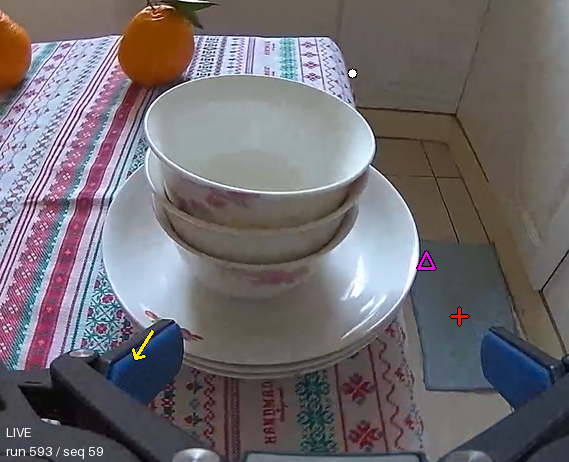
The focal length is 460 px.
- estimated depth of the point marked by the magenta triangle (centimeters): 101.8
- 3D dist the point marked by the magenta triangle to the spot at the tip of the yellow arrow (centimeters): 98.0
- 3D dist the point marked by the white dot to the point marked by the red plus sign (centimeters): 68.3
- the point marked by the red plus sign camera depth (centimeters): 91.5
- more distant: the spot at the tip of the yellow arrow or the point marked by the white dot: point marked by the white dot
